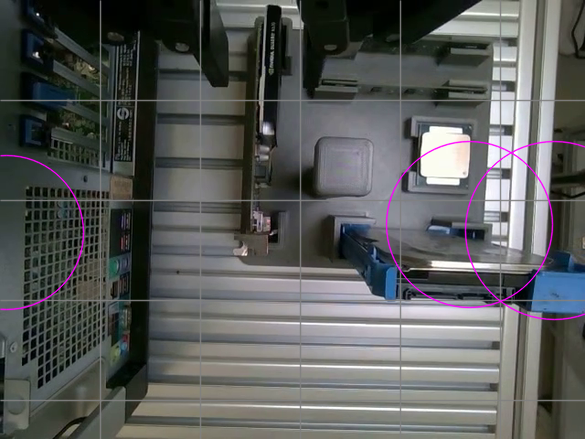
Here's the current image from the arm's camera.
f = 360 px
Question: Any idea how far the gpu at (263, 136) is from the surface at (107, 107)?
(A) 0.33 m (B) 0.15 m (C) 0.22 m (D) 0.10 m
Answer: (B) 0.15 m

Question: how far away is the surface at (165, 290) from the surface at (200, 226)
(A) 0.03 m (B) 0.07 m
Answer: (B) 0.07 m

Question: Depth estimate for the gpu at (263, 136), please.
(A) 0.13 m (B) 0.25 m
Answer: (B) 0.25 m

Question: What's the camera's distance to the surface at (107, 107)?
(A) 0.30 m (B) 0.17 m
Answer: (A) 0.30 m

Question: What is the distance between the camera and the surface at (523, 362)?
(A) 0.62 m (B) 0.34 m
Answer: (B) 0.34 m

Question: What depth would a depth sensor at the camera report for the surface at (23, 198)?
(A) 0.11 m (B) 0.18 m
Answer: (B) 0.18 m

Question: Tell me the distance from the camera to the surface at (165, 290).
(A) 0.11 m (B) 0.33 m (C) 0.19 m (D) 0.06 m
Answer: (B) 0.33 m

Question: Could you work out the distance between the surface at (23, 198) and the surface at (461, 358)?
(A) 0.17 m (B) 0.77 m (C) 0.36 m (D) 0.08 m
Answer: (C) 0.36 m

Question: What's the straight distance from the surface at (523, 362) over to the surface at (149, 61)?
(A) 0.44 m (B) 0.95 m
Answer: (A) 0.44 m

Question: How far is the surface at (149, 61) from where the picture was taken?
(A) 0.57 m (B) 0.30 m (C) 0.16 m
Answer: (B) 0.30 m

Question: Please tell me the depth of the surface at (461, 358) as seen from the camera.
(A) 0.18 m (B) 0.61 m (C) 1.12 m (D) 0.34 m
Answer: (D) 0.34 m

